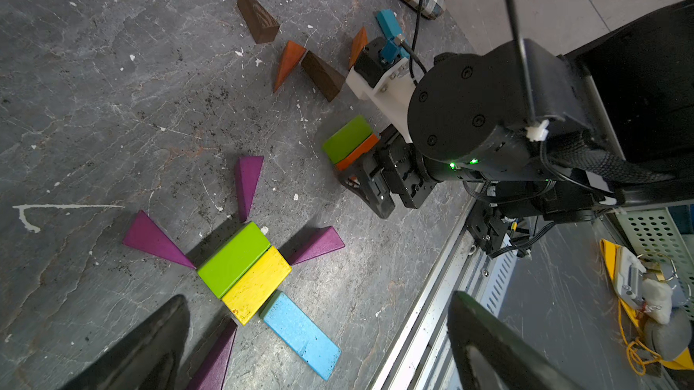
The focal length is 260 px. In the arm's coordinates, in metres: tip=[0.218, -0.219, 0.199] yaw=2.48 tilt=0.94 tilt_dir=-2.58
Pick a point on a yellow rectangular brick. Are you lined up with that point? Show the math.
Yellow rectangular brick: at (245, 297)
Where the gripper would land if lowered vertically: (242, 292)
Offset right in the image ≈ 0.003 m
Offset up in the image ≈ -0.004 m
Image right, in the arm's axes = (cos(yaw), sin(yaw)) = (cos(2.48), sin(2.48)) = (-0.789, 0.614)
Image up, in the arm's axes = (-sin(yaw), cos(yaw)) = (-0.614, -0.789)
Move = offset right × image right + offset up × image up = 0.003 × (-0.789, 0.614) + (-0.004) × (-0.614, -0.789) = (0.000, 0.005) m
Goal = tip + move = (0.218, -0.219) + (0.000, 0.005) = (0.218, -0.214) m
Distance to move = √(0.000² + 0.005²) = 0.005 m
Lined up (within 0.02 m)? 0.005 < 0.02, so yes
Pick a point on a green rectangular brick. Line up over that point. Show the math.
Green rectangular brick: at (245, 247)
Where the gripper would land if lowered vertically: (242, 292)
Offset right in the image ≈ -0.001 m
Offset up in the image ≈ 0.034 m
Image right, in the arm's axes = (cos(yaw), sin(yaw)) = (cos(2.48), sin(2.48)) = (-0.789, 0.614)
Image up, in the arm's axes = (-sin(yaw), cos(yaw)) = (-0.614, -0.789)
Move = offset right × image right + offset up × image up = -0.001 × (-0.789, 0.614) + 0.034 × (-0.614, -0.789) = (-0.020, -0.027) m
Goal = tip + move = (0.218, -0.219) + (-0.020, -0.027) = (0.198, -0.246) m
Distance to move = √((-0.020)² + (-0.027)²) = 0.034 m
Lined up before the move (within 0.02 m)? 0.034 ≥ 0.02, so no
